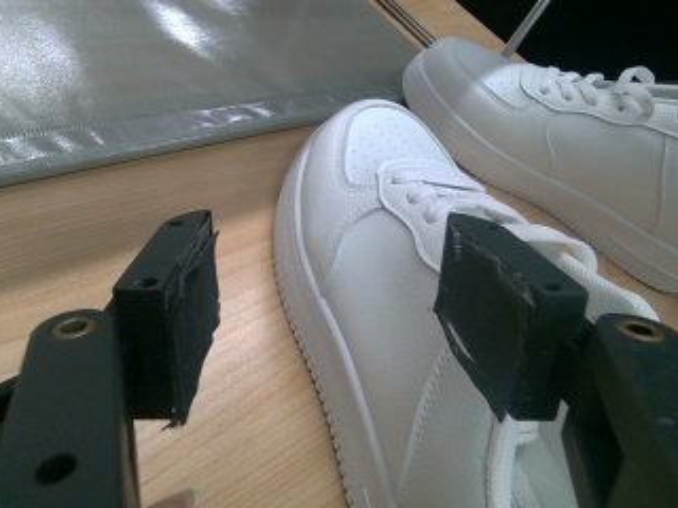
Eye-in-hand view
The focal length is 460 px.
Q: So how far away from us is the point at (208, 483) in this picture?
A: 167 mm
Q: Going by depth from the camera, is the point at (90, 60) the nearer one relative to the point at (630, 206)?
A: Yes
Q: Tell me how far into the scene the point at (87, 47) sits, measured from the camera.
A: 271 mm
Q: Say the depth of the point at (51, 221).
A: 199 mm
Q: What is the distance between the camera and the point at (498, 153)?
A: 339 mm
Q: Quick one: depth of the point at (297, 445)?
A: 189 mm
